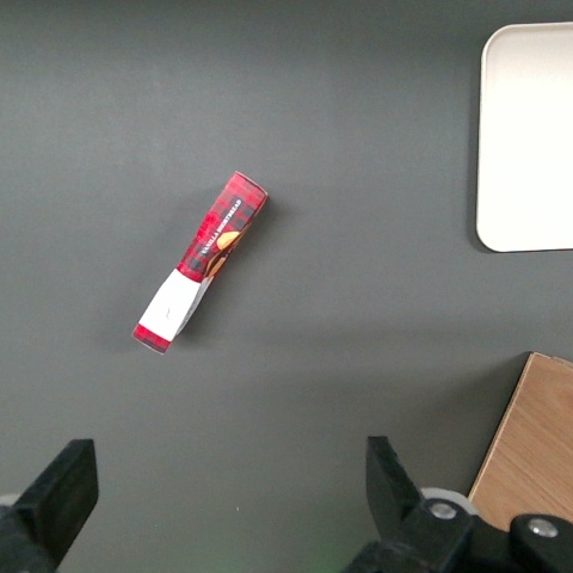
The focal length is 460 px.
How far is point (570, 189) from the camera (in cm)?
57.4
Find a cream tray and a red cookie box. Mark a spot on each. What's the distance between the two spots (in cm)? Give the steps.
Cream tray: pixel (558, 143), depth ≈ 56.6 cm
Red cookie box: pixel (202, 260), depth ≈ 49.4 cm
Offset in the image plane ≈ 45.3 cm
Depth offset = 56.6 - 49.4 = 7.2 cm
Total distance = √(offset in the image plane² + depth offset²) = √(45.3² + 7.2²) = 45.9 cm
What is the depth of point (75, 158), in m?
0.564
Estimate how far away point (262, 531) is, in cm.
64.0
